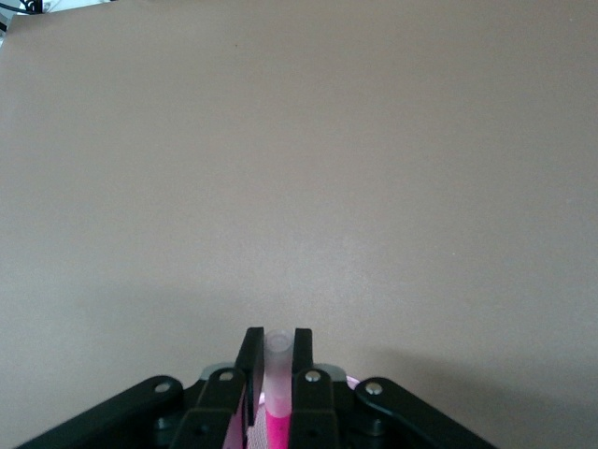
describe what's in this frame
A black two-finger gripper at the bottom edge holds an upright pink item with a translucent, whitish top, over a mostly bare beige-grey surface.
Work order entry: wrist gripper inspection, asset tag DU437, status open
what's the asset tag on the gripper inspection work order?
The asset tag is DU437.
Does the gap between the lens and the surface at (442, 398) exceed 40 centimetres? (yes/no)
no
How much more depth does the surface at (462, 272) have than the pink marker at (277, 416)? Roughly is fine.
10 centimetres
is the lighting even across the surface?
Not quite, there are soft shadows near the gripper and the surface gets a bit darker at the lower right.
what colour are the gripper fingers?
The gripper fingers are black.
Ranking the surface at (507, 84) and the surface at (125, 405) by distance from the camera, which comes out farther?
the surface at (507, 84)
